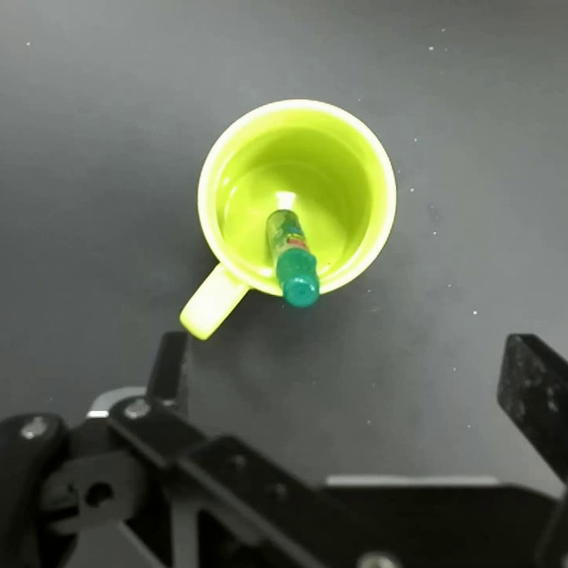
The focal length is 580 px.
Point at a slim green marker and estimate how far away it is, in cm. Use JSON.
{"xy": [292, 257], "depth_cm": 23.9}
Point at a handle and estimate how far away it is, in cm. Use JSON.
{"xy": [218, 294], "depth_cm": 26.8}
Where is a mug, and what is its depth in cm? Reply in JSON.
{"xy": [299, 160], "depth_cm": 33.3}
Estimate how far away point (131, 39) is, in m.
0.35
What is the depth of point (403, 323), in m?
0.35
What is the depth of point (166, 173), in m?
0.35
